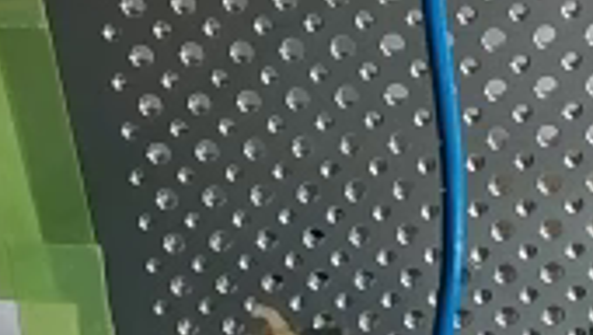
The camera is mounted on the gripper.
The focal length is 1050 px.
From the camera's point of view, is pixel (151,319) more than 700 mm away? No.
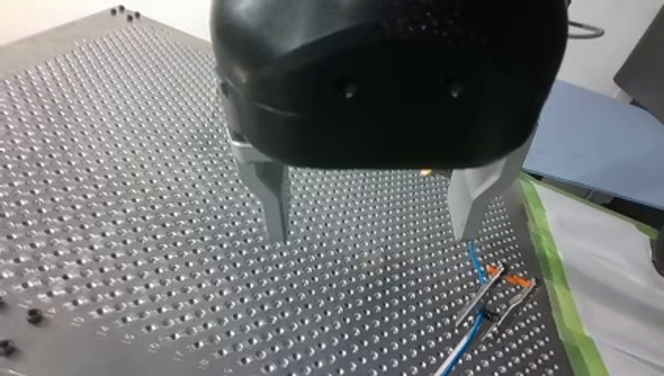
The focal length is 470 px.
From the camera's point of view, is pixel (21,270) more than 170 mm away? Yes.
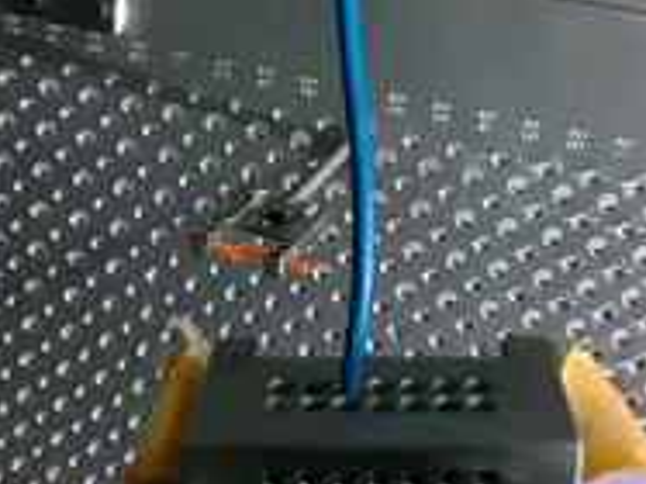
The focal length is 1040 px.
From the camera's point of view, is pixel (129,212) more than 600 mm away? No.
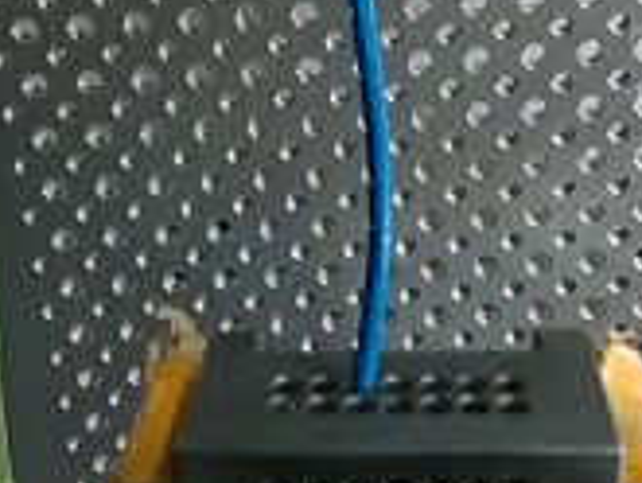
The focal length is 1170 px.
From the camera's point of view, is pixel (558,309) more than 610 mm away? No.
